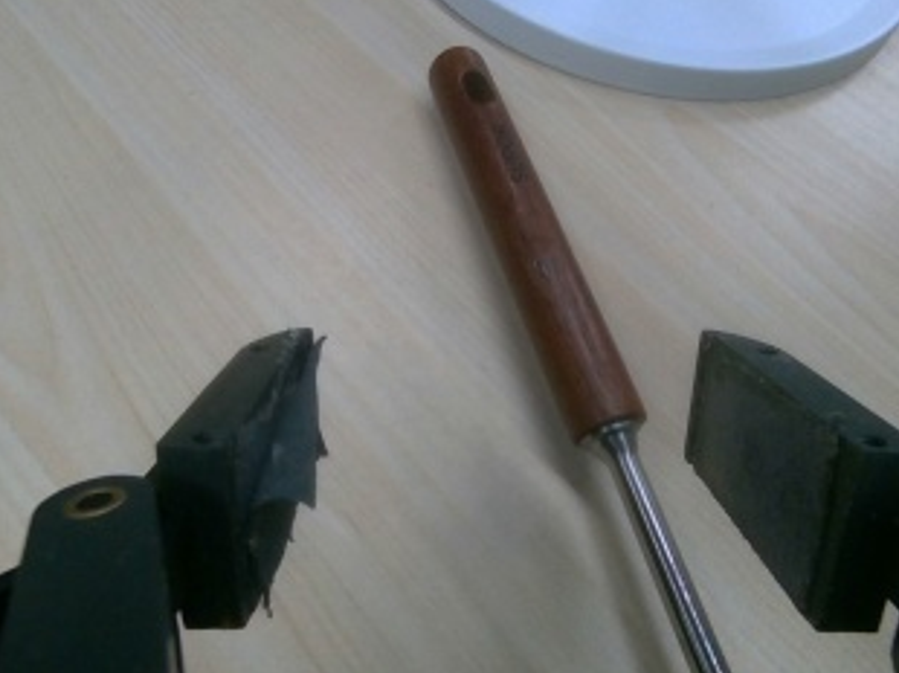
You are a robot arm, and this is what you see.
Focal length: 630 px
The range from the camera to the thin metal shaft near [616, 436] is 131 millimeters.
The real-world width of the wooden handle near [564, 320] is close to 16 millimeters.
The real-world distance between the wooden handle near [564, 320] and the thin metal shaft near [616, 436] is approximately 28 millimeters.
